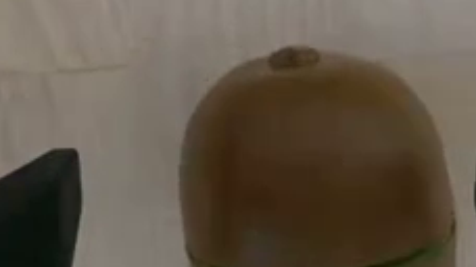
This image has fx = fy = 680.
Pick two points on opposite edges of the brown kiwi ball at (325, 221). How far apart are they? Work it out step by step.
True size ≈ 4.8 cm
Endpoints: (183, 236), (453, 209)
Size in the image = √((453 − 183)² + (236 − 209)²) = 271 px
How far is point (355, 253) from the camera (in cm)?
10.9
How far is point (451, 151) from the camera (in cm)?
15.0
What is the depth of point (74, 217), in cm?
10.2
